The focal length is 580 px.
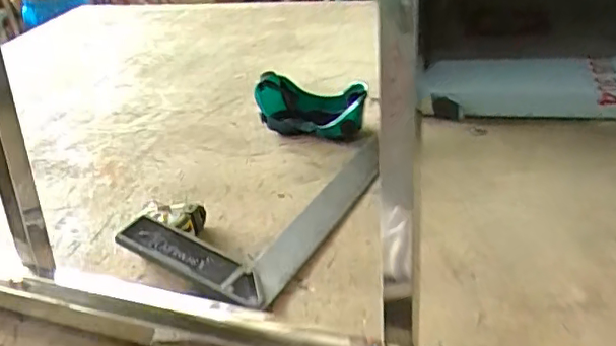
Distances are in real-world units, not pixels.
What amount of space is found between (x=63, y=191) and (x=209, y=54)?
21.82 inches

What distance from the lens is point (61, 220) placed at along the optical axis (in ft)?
2.45

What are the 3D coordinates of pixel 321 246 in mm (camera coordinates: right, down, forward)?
(15, 81, 640)

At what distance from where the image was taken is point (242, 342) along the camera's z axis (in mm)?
501

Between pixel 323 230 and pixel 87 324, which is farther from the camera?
pixel 323 230

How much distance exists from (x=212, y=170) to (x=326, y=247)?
243 millimetres

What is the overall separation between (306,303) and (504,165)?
32.8 cm

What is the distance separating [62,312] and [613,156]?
2.169 ft

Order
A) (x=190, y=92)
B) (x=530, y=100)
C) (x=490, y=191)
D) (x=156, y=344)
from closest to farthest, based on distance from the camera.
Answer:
(x=156, y=344)
(x=490, y=191)
(x=530, y=100)
(x=190, y=92)

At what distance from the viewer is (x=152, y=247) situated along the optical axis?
0.62m

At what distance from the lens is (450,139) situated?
0.80 meters

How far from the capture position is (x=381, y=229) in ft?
2.10

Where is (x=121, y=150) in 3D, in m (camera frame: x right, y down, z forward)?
(-0.295, -0.035, 0.910)

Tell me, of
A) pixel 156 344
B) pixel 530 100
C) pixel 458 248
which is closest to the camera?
pixel 156 344

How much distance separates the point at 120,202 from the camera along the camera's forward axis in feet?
2.52

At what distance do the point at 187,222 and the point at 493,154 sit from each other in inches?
15.75

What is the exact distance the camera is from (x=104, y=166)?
861 millimetres

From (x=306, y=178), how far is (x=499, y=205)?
0.25m

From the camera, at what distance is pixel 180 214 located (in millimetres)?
665

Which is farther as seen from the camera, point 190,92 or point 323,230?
point 190,92

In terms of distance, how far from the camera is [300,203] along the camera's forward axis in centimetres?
71.7

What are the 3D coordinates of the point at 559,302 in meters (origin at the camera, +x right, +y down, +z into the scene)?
(0.232, 0.120, 0.530)
